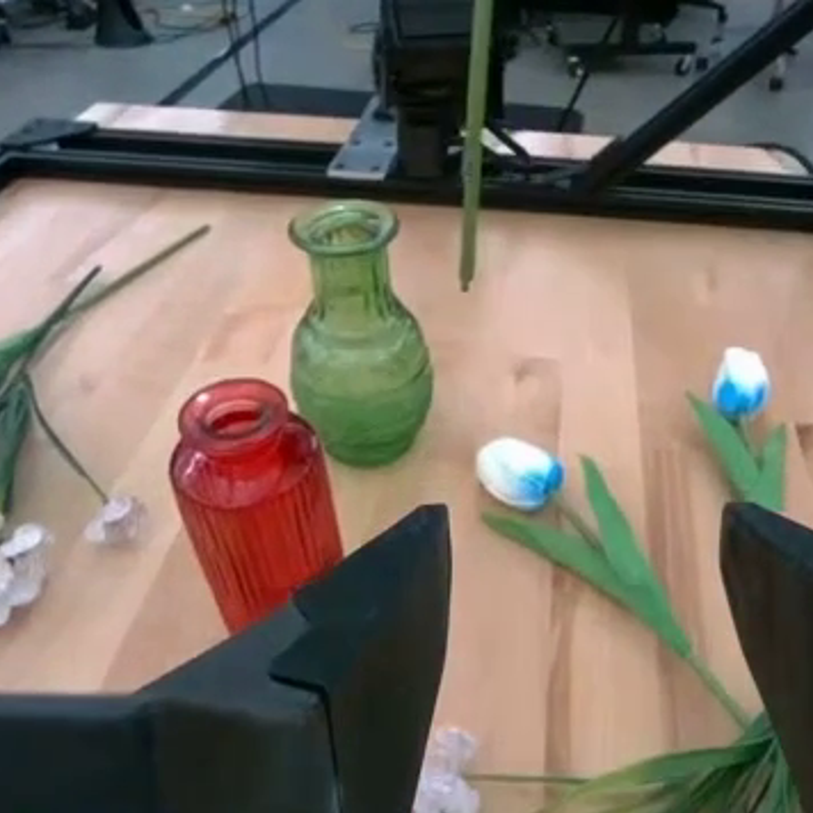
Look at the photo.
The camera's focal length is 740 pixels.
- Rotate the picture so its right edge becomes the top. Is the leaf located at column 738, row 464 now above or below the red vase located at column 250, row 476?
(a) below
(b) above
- b
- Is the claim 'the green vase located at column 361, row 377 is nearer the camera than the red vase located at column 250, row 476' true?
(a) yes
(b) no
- b
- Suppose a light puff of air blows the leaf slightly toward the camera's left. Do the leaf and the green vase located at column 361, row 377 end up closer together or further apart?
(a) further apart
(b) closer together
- b
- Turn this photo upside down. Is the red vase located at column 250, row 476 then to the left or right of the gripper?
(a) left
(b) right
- b
